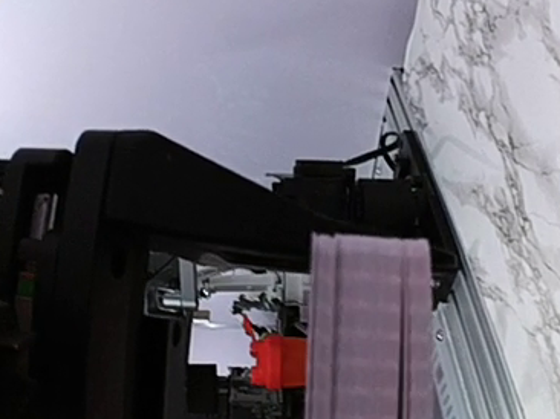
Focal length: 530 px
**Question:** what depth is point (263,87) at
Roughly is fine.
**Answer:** Approximately 66 centimeters.

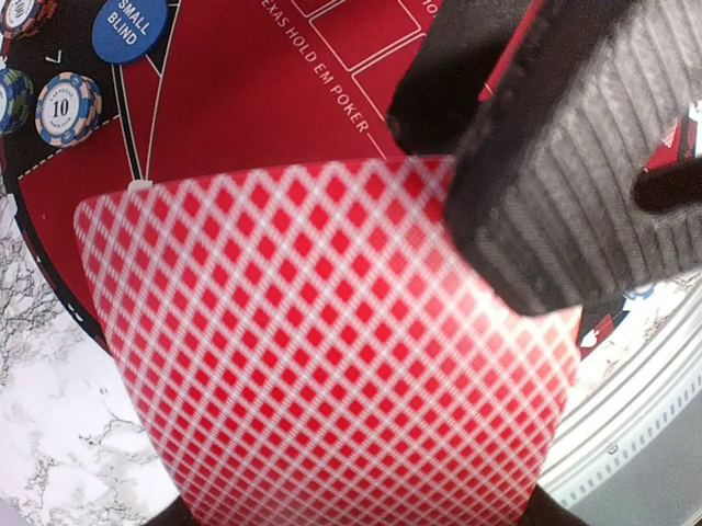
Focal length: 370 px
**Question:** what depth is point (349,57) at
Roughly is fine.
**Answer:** Approximately 16 centimeters.

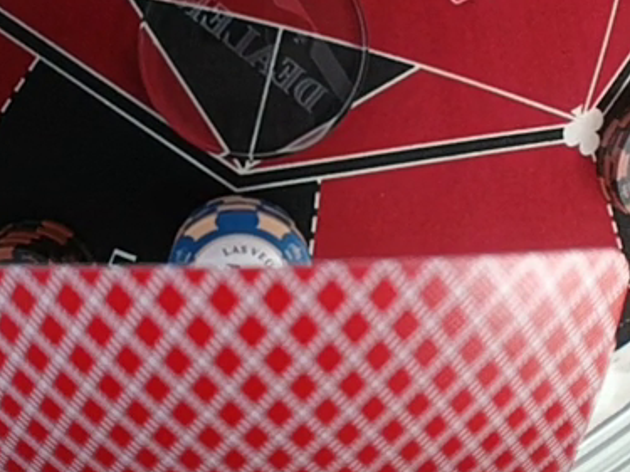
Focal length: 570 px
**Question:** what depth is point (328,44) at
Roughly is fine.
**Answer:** Approximately 15 centimeters.

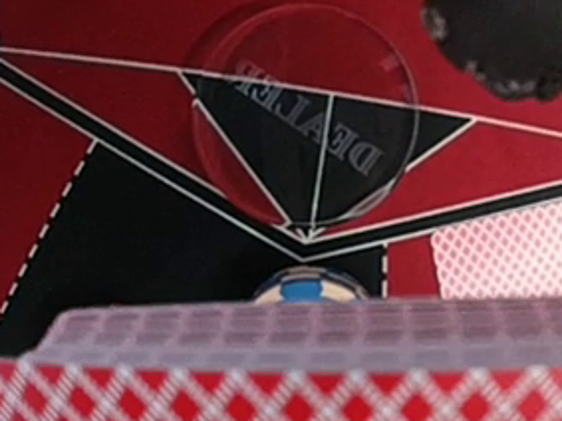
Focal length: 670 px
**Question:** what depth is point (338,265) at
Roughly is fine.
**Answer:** Approximately 19 centimeters.

